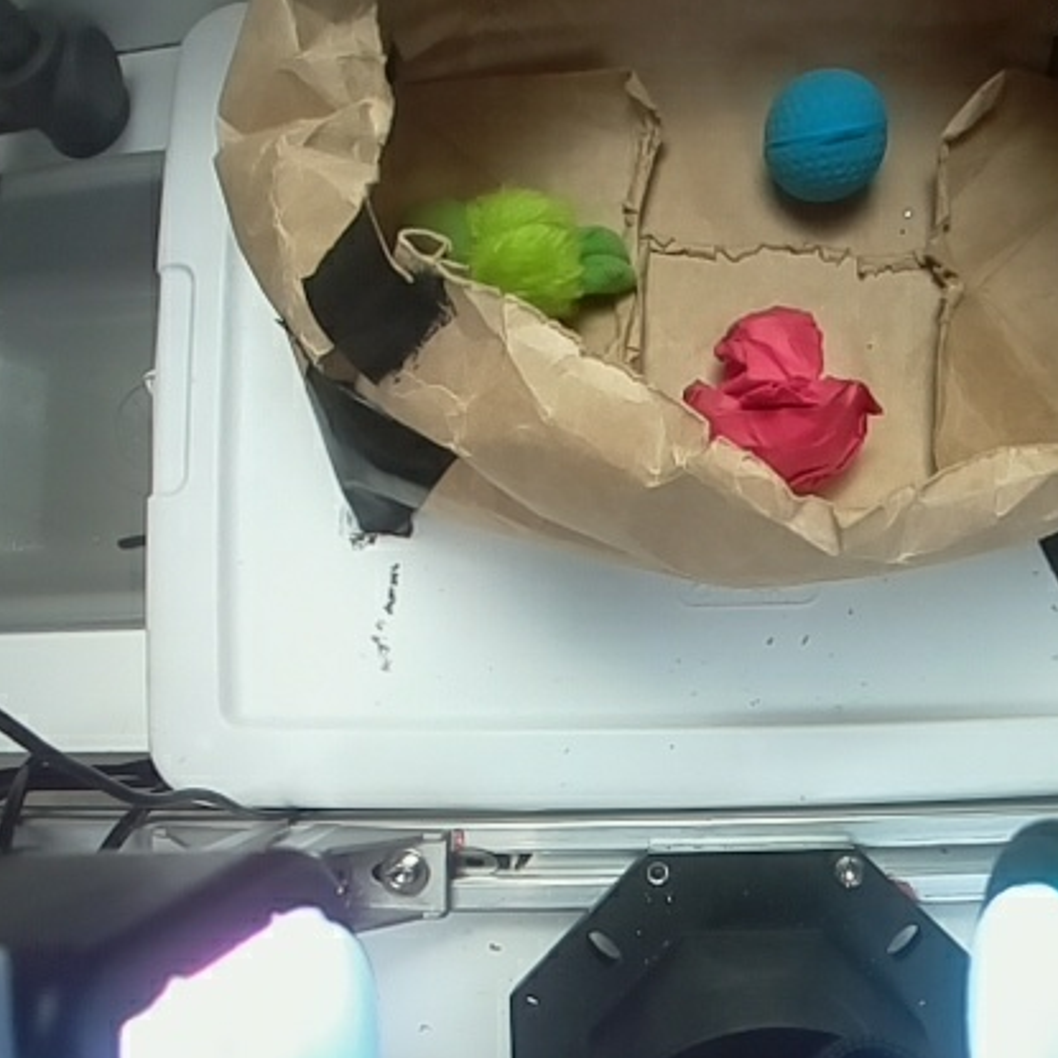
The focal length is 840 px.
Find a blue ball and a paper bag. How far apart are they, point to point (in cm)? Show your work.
Blue ball: pixel (827, 136), depth ~ 26.2 cm
Paper bag: pixel (633, 503), depth ~ 17.5 cm
Offset across the image ~ 14.2 cm
Depth offset = 26.2 - 17.5 = 8.7 cm
Total distance = sqrt(offset across the image**2 + depth offset**2) = sqrt(14.2**2 + 8.7**2) = 16.7 cm
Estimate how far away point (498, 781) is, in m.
0.284
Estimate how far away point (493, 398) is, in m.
0.175
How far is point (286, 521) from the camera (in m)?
0.292
